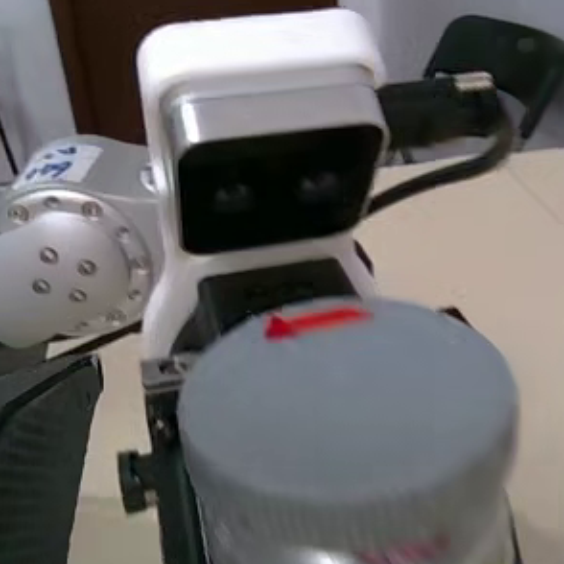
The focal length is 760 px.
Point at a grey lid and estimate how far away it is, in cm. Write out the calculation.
Position in the image: (357, 436)
Endpoints: (181, 423), (515, 423)
Apparent size = 515 − 181 = 334 px
Physical size ≈ 4.3 cm
Depth = focal length × physical size ÷ apparent size = 760 × 4.3 ÷ 334 = 9.8 cm
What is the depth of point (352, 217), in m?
0.173
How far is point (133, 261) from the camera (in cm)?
24.4
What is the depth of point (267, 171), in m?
0.150
